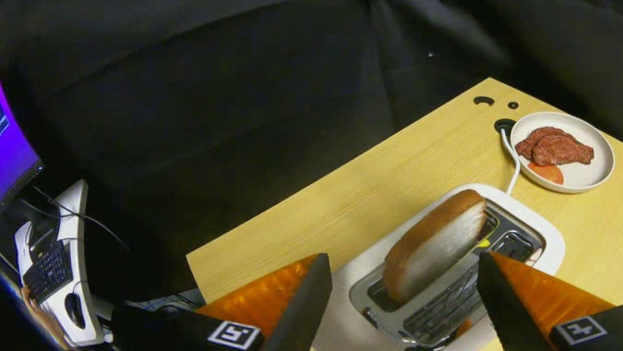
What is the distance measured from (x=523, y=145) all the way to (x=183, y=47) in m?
0.735

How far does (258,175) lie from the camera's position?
0.873 meters

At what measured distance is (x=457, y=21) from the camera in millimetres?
624

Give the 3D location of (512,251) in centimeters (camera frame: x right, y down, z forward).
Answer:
(14.7, 7.3, 18.8)

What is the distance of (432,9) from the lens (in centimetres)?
65.3

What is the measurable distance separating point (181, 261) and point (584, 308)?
101.3cm

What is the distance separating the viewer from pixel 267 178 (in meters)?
0.892

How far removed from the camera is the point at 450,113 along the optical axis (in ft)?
1.857

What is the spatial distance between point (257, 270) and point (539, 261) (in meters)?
0.367

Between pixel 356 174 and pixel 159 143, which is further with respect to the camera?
pixel 159 143

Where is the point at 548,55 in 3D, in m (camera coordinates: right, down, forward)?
(0.494, -0.295, 0.452)

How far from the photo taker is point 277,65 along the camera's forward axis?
28.29 inches

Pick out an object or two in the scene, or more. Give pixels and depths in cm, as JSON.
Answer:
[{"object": "toaster", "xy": [445, 288], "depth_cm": 18.6}]

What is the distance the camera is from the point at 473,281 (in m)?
0.181

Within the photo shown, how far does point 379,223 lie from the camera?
43.1 centimetres

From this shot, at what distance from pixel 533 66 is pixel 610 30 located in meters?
0.229

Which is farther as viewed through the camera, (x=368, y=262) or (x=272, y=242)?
(x=272, y=242)

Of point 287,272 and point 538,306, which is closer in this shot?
point 538,306
